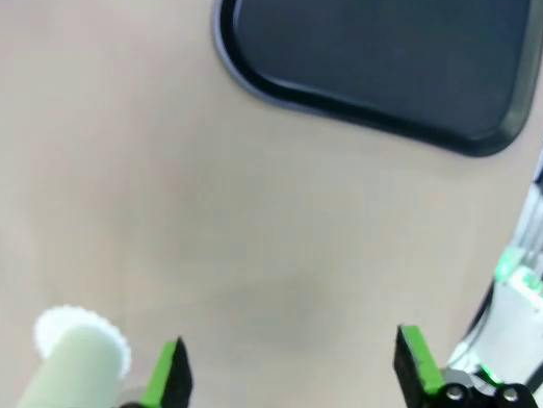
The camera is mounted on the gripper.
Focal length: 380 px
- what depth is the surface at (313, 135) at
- 10.6 inches
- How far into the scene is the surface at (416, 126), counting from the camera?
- 10.7 inches
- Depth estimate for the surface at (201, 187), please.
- 10.8 inches
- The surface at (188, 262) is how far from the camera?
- 11.6 inches
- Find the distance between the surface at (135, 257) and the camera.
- 11.3 inches
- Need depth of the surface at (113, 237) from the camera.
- 11.0 inches
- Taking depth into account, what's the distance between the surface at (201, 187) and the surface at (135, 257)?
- 3.1 inches
